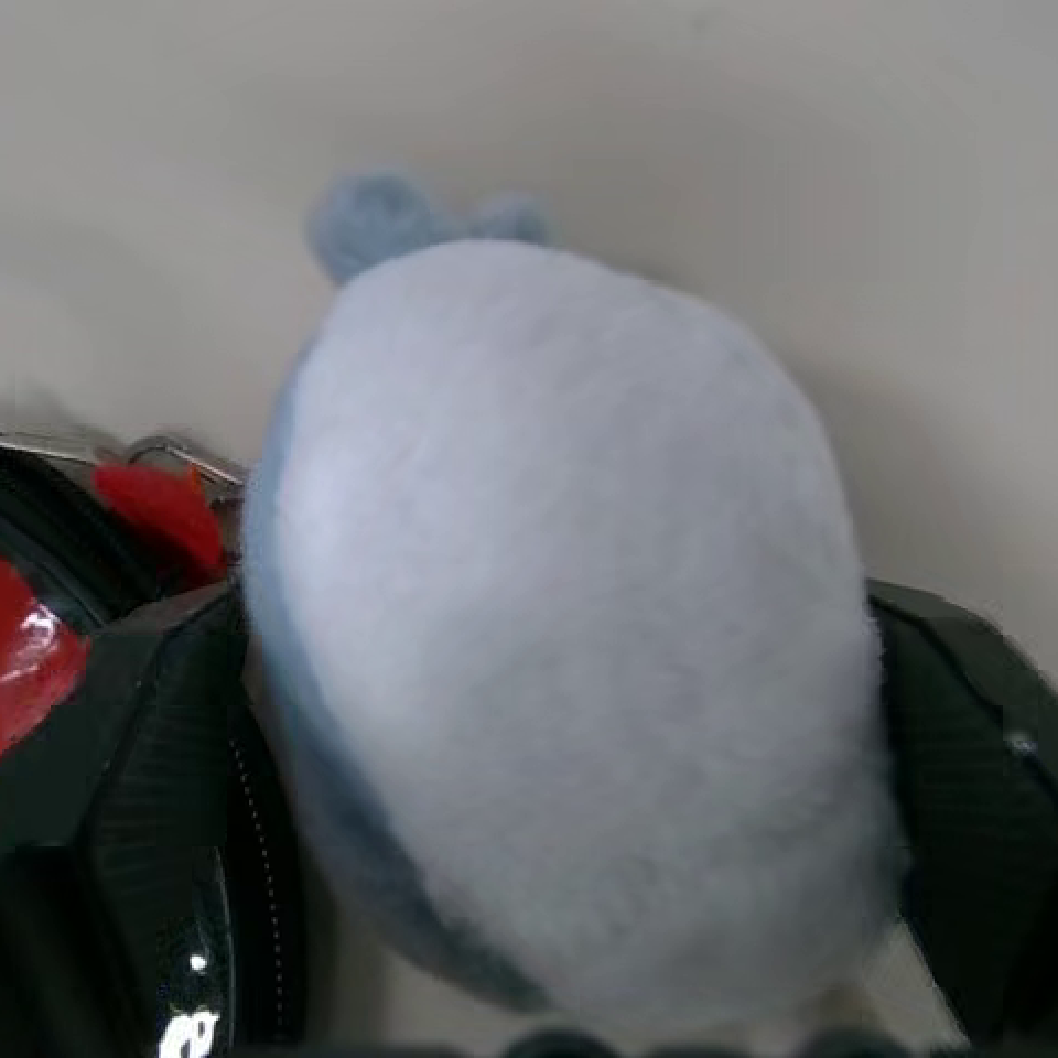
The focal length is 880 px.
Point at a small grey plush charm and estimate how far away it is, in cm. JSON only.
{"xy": [558, 589], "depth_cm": 7.3}
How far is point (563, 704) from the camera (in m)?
0.072
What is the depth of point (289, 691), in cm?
8.2
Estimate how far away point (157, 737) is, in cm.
7.1
